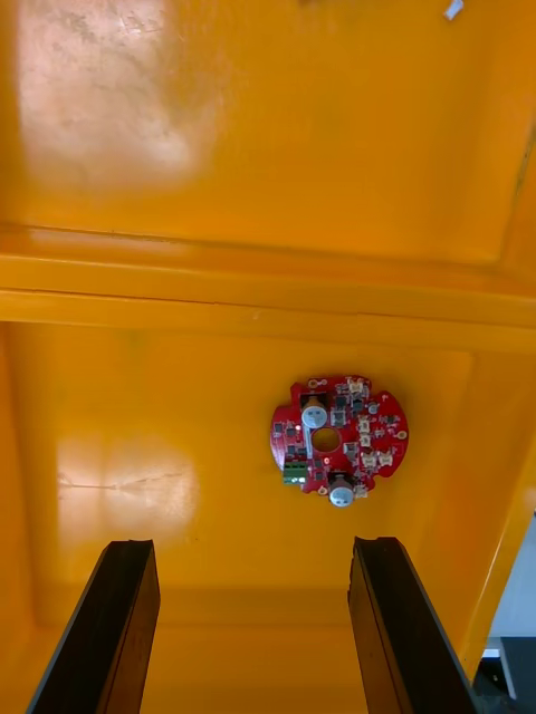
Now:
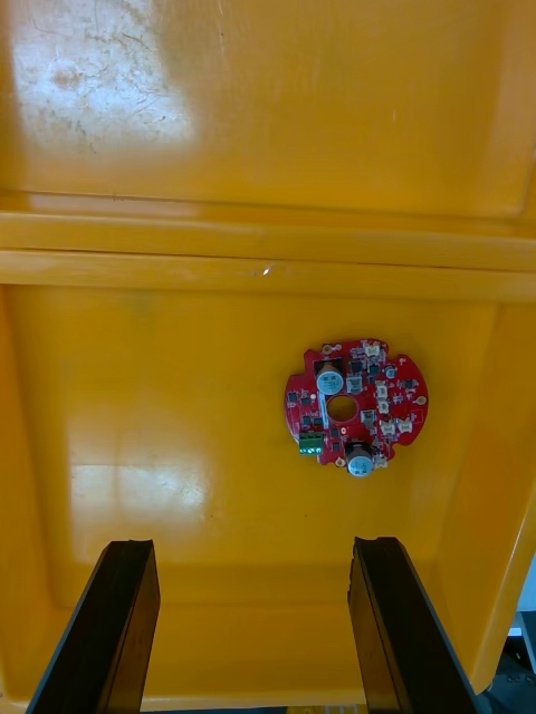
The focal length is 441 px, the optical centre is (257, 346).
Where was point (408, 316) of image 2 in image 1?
[391, 354]
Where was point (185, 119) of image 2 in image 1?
[184, 164]
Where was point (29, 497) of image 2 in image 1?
[18, 517]
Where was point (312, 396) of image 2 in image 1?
[297, 427]
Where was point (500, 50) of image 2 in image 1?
[482, 113]
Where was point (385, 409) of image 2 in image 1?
[367, 443]
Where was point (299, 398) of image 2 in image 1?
[285, 429]
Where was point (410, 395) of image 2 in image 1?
[391, 430]
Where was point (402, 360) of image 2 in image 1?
[384, 397]
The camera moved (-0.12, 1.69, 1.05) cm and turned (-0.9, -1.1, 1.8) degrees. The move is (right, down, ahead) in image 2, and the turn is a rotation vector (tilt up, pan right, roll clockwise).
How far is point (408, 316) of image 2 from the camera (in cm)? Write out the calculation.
Same point in image 1: (391, 354)
Lens distortion: small
Without the rotation = (391, 354) rotated by (0.9, 1.1, -1.8) degrees = (400, 343)
Shift in y = 343 − 316 = 27 px
Pixels from centre = 343 − 346 = -3 px
Depth = (focal length × move down − pixels from centre × move ahead) ÷ shift = (441 × 1.69 − (-3) × 1.05) ÷ 27 = (745.29 − (-3.15)) ÷ 27 = 748.44 ÷ 27 = 27.7 cm
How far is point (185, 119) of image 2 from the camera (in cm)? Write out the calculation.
Same point in image 1: (184, 164)
Lens distortion: small
Without the rotation = (184, 164) rotated by (0.9, 1.1, -1.8) degrees = (186, 159)
Shift in y = 159 − 119 = 40 px
Pixels from centre = 159 − 346 = -187 px
Depth = (focal length × move down − pixels from centre × move ahead) ÷ shift = (441 × 1.69 − (-187) × 1.05) ÷ 40 = (745.29 − (-196.35)) ÷ 40 = 941.64 ÷ 40 = 23.5 cm
